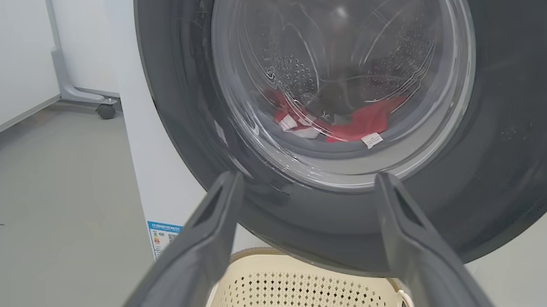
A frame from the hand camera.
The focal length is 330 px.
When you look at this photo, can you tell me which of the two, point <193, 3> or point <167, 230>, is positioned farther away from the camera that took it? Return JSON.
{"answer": "point <167, 230>"}

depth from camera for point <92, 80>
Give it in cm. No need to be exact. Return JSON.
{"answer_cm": 123}

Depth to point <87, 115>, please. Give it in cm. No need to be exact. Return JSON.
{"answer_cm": 127}

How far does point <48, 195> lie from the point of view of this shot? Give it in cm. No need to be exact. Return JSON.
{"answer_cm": 87}

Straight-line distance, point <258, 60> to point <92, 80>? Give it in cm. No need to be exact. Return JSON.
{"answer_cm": 98}

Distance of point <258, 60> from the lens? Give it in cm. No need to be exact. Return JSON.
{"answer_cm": 46}

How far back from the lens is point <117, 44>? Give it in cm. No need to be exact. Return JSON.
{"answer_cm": 46}

